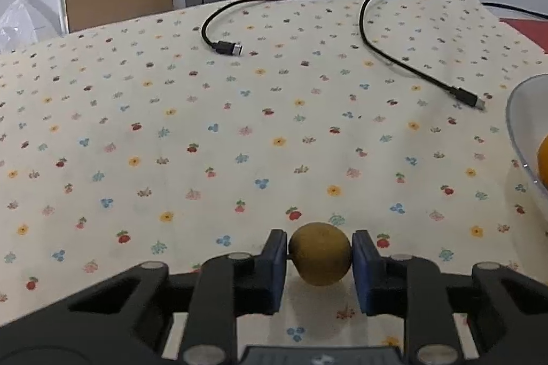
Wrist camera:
What's the small olive-brown fruit's width, in cm? Tell me briefly.
Something like 2 cm.
Farther one, the small olive-brown fruit or the flowered tabletop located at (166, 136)? Tell me briefly.
It would be the flowered tabletop.
Checking: how far is the white plate from my camera right now, in cm? Tell me briefly.
The camera is 23 cm from the white plate.
